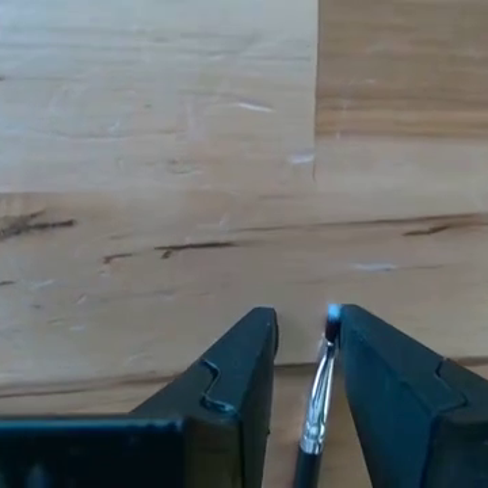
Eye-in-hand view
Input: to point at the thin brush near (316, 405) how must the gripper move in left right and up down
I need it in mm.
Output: Adjust 0 mm to the right and 18 mm down.
